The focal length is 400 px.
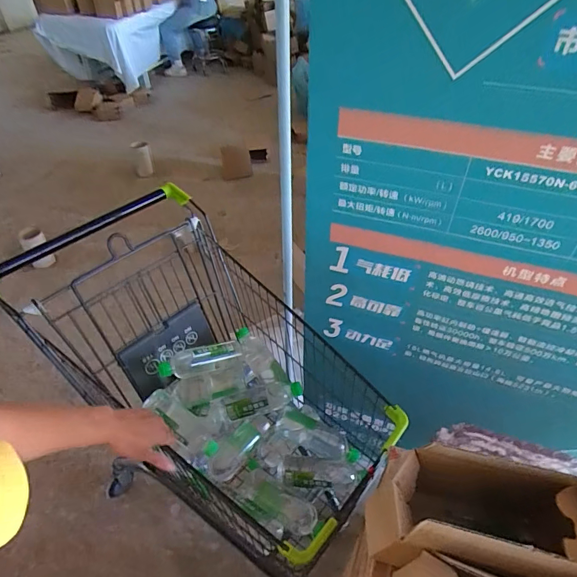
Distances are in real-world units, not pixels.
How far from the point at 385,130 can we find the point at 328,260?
0.861 ft

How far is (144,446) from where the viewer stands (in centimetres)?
56.1

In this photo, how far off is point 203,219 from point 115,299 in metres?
0.279

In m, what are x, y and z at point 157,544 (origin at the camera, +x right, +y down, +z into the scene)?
(-0.376, 0.738, 1.123)

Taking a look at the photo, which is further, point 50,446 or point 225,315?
point 225,315

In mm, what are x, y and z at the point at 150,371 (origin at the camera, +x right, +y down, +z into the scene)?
(-314, 191, 910)

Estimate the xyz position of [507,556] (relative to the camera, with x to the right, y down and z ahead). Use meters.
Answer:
(0.190, 0.233, 0.329)

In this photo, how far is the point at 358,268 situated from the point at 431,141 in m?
0.255

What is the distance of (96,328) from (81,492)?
735 mm

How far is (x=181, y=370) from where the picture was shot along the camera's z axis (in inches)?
34.19

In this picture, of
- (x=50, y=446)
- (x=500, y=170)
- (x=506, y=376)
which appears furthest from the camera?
(x=506, y=376)

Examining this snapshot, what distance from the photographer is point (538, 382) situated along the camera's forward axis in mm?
715

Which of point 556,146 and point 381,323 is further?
point 381,323

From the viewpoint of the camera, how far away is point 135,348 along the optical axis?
0.872 m

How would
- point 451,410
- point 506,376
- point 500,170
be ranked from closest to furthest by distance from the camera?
point 500,170 → point 506,376 → point 451,410

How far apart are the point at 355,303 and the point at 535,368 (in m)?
0.344

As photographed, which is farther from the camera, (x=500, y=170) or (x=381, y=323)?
(x=381, y=323)

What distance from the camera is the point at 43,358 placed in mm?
1671

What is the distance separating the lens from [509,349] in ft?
2.295

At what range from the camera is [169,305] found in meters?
0.928

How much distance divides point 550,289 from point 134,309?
30.81 inches

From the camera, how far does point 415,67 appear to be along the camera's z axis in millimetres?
610

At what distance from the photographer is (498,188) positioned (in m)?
0.520
